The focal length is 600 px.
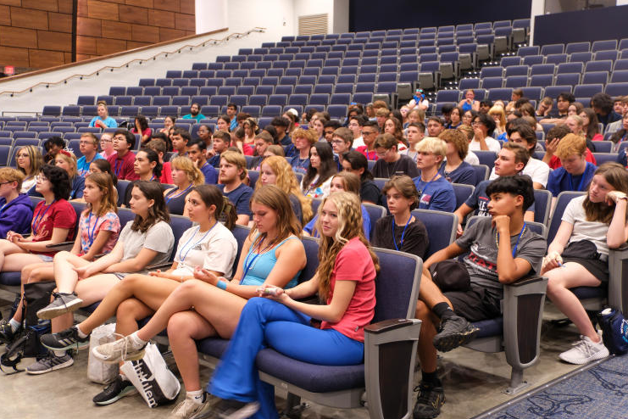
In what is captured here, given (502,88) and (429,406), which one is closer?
(429,406)

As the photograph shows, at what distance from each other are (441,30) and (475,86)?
3.46 m

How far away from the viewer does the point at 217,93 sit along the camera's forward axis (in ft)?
34.8

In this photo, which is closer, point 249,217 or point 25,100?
point 249,217

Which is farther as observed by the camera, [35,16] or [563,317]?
[35,16]

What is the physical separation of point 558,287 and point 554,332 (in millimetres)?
595

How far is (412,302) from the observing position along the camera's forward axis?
6.41ft

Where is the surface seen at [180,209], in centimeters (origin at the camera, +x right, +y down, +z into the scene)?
(-77, 0, 344)

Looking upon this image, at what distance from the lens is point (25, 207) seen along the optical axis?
3.36m

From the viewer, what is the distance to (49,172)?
3.12 meters

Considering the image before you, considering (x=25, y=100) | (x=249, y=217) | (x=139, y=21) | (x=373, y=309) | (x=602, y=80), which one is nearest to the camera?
(x=373, y=309)

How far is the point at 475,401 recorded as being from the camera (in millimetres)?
2261

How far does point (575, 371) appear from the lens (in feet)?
8.08

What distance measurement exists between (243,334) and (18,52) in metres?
11.7

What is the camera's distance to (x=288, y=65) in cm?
1123

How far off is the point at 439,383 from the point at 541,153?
2661 millimetres

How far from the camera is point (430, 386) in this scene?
2.21 m

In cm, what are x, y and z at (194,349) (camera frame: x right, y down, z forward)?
(-43, 50, 213)

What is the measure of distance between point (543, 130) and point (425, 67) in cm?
435

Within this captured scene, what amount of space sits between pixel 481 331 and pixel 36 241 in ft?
7.82

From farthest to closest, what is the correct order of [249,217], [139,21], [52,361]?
[139,21], [249,217], [52,361]

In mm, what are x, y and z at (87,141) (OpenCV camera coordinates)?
(-1735, -523, 4567)

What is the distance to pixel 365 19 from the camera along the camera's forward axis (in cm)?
1460
